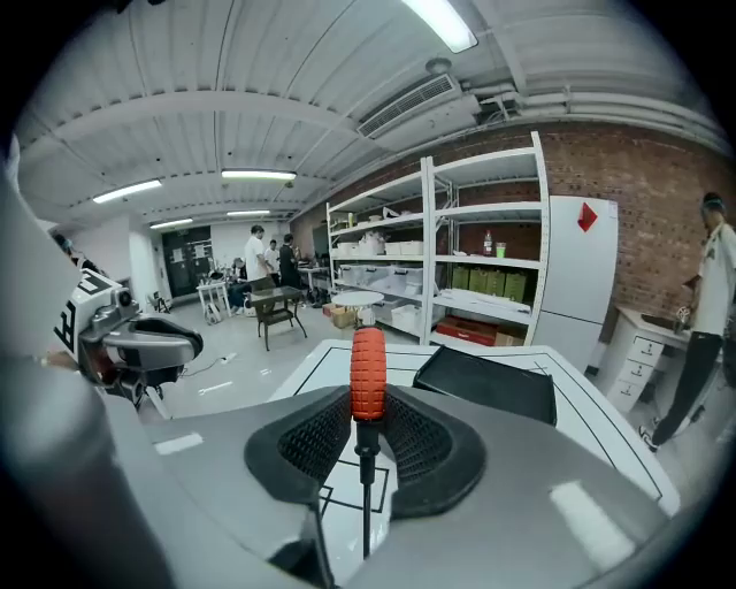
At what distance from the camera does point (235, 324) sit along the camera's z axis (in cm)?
276.0

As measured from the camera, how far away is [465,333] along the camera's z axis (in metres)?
1.693

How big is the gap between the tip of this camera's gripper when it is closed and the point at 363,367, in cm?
1.1

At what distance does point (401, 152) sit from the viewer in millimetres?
2095

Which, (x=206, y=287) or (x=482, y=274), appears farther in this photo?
(x=206, y=287)

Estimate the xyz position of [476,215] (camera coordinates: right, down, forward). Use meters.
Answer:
(1.063, -0.810, 1.437)

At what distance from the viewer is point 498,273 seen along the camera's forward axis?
55.56 inches

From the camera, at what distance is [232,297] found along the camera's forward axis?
3456 mm

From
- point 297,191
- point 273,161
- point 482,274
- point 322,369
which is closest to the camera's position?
point 322,369

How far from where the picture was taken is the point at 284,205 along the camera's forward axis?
15.928 ft

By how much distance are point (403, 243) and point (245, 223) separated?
21.061 feet

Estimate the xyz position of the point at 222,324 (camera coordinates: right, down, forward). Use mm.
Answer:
(-2727, 489, 2720)

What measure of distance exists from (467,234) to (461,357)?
2.068 metres

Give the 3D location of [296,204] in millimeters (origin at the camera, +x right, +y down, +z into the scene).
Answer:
(-2292, -3066, 5000)

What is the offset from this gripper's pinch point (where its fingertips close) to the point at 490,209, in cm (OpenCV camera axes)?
(99.5, -76.8, 103.0)

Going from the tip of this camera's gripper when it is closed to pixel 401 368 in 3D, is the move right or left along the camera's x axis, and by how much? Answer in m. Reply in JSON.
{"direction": "right", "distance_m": 0.102}

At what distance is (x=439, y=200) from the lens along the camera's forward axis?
2.019m

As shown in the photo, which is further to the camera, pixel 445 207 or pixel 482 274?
pixel 445 207

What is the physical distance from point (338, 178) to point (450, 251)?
10.744 feet

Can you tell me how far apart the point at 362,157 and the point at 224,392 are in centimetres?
412.8

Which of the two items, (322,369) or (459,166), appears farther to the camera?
(459,166)

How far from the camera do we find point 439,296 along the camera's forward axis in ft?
5.838

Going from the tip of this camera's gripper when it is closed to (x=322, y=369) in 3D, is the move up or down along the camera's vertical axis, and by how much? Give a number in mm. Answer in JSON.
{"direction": "down", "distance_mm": 139}

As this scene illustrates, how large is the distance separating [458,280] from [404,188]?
1285mm

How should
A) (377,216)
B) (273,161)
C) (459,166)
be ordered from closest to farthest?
(459,166) → (377,216) → (273,161)

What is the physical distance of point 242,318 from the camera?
308.2 cm

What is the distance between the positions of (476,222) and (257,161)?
3.711 meters
